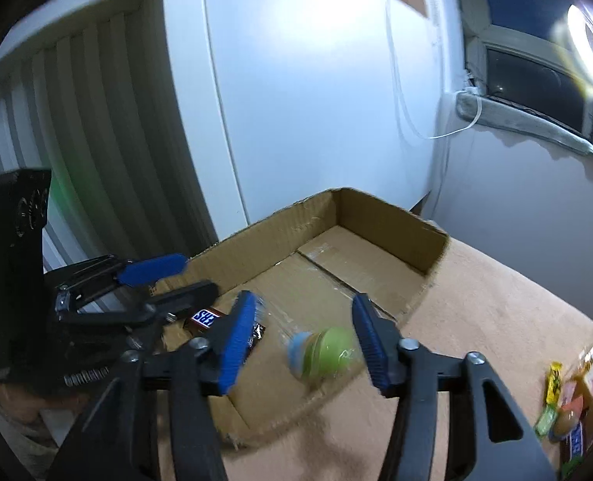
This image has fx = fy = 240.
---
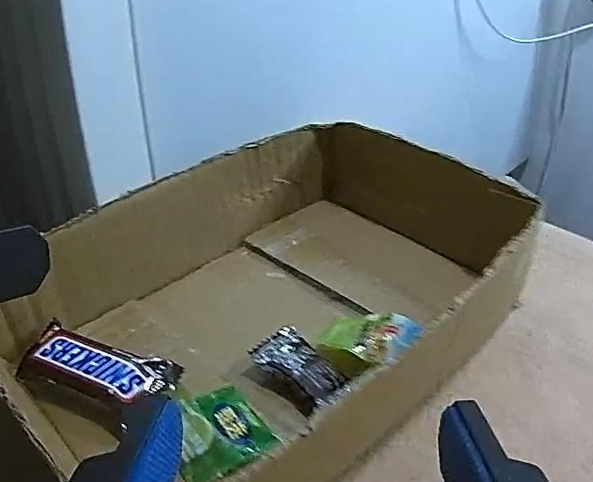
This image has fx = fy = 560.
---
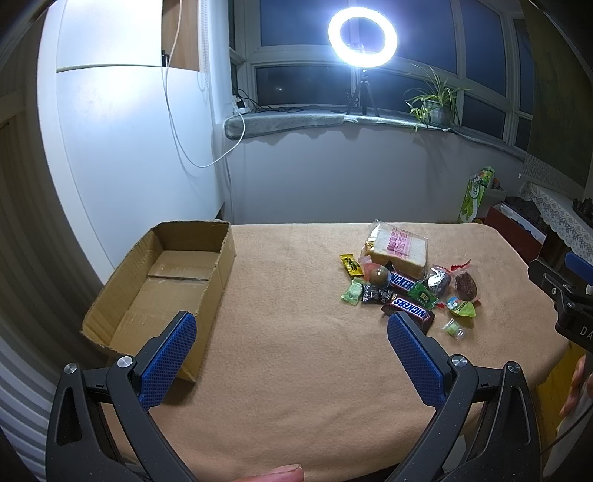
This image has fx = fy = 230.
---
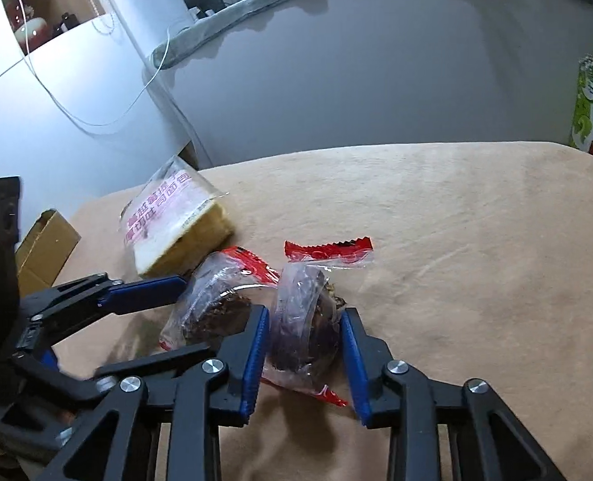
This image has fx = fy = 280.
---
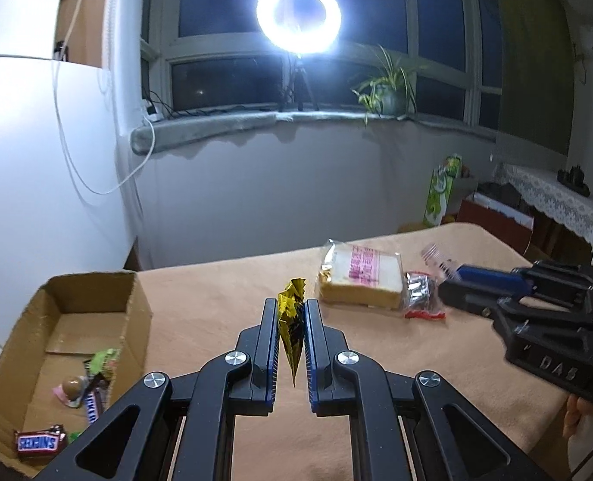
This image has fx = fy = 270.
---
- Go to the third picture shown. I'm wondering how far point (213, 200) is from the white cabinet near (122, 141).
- 0.492 m
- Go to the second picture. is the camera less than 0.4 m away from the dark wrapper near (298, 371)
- yes
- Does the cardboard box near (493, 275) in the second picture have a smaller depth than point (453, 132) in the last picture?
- yes
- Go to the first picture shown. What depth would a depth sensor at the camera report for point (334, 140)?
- 0.301 m
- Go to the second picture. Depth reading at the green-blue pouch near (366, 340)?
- 0.250 m
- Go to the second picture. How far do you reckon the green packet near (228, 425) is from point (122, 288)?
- 0.115 m
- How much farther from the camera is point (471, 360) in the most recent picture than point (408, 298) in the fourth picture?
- 0.106 m
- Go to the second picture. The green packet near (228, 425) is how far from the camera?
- 0.222 m
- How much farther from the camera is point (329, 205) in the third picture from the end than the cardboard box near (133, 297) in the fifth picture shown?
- 0.660 m
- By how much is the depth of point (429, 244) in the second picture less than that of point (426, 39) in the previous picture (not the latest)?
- 0.061 m
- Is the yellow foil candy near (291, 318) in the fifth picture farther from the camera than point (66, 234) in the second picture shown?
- no
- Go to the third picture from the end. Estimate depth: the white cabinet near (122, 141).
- 0.281 m
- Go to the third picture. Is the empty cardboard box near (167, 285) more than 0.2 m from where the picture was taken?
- yes
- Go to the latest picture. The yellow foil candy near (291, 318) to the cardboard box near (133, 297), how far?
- 0.220 m
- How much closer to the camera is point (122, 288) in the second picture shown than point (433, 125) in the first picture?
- 0.205 m
